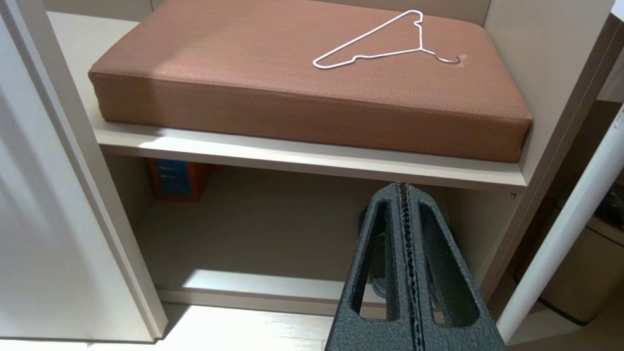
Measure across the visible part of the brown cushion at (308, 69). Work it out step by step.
True size ~ 65.8 cm
Endpoints: (109, 49), (517, 91)
Apparent size = sqrt((517 - 109)**2 + (91 - 49)**2) = 410 px
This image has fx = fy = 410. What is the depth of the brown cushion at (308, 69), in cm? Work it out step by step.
Depth = focal length * true size / apparent size = 410 * 65.8 / 410 = 65.8 cm
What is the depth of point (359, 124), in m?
0.64
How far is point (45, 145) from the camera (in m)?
0.50
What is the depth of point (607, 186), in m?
0.52
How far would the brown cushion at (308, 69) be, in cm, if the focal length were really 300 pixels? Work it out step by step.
Depth = focal length * true size / apparent size = 300 * 65.8 / 410 = 48.1 cm
